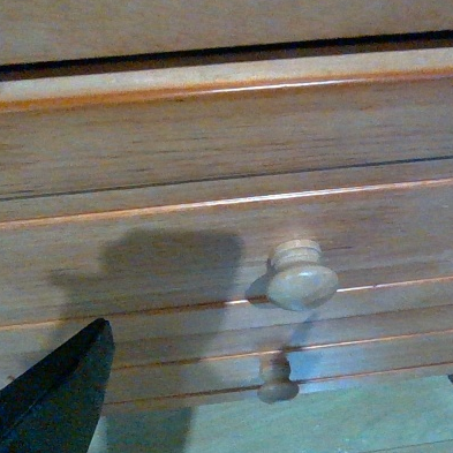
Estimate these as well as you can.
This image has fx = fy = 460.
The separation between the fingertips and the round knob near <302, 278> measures 0.029 m.
